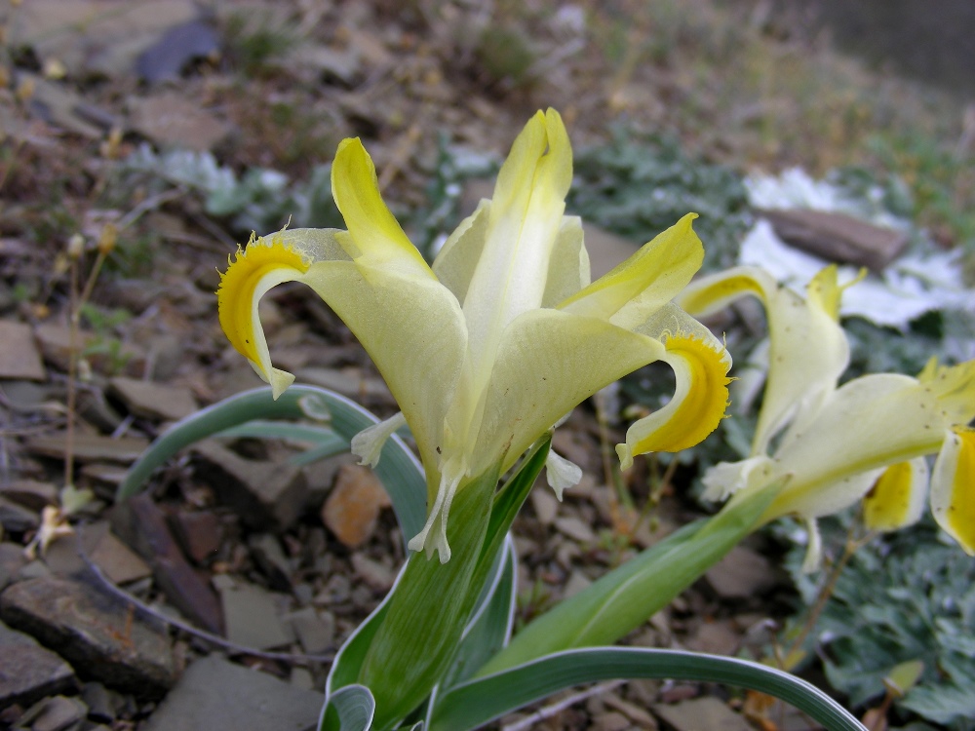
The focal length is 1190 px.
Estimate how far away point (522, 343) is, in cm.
14.4
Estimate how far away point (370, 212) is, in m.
0.147
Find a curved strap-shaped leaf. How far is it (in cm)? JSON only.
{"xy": [293, 406], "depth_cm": 18.4}
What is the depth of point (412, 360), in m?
0.147
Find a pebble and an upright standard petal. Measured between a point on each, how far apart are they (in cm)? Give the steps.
Pebble: at (253, 485), depth ≈ 20.9 cm
Upright standard petal: at (519, 236), depth ≈ 15.4 cm
Gap across the image ≈ 5.9 cm
Depth gap = 20.9 − 15.4 = 5.5 cm
Straight-line distance = √(gap across the image² + depth gap²) = √(5.9² + 5.5²) = 8.1 cm
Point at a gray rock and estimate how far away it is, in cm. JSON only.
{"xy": [167, 560], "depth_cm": 19.5}
